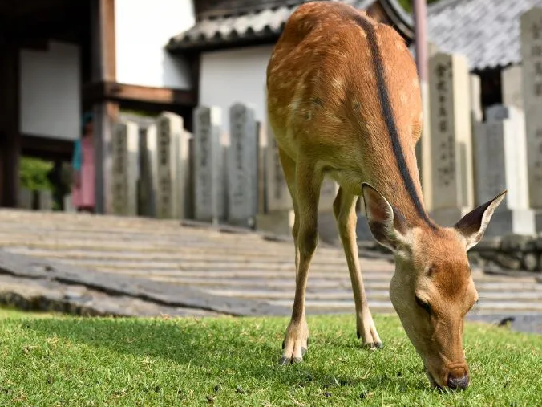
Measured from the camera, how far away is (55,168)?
25385mm

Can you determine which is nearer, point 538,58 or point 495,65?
point 538,58

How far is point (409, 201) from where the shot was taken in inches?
157

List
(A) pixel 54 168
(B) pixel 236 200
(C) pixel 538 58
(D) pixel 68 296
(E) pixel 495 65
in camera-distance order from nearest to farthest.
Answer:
1. (D) pixel 68 296
2. (C) pixel 538 58
3. (B) pixel 236 200
4. (E) pixel 495 65
5. (A) pixel 54 168

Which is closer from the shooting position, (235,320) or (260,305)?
(235,320)

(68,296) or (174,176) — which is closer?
(68,296)

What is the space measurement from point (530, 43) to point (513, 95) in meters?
1.76

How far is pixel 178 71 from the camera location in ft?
59.4

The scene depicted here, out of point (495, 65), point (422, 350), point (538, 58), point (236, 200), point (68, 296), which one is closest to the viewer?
point (422, 350)

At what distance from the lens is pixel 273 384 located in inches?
156

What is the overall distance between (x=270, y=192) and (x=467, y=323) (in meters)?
6.34

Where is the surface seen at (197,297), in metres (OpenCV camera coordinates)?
(-0.66, 0.85, 7.52)

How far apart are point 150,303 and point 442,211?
213 inches

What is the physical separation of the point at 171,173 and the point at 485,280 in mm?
6230

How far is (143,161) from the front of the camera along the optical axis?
15453 mm

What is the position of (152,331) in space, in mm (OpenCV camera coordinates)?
(-739, 802, 5206)

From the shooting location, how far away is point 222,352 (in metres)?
4.70

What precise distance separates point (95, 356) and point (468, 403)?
6.54 feet

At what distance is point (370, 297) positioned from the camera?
872cm

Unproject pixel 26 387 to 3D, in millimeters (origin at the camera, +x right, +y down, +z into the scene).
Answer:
(-1145, 861, 3907)

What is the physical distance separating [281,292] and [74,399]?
15.9 feet

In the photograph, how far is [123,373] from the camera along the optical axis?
4128 millimetres

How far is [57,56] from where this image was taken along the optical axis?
2079 cm
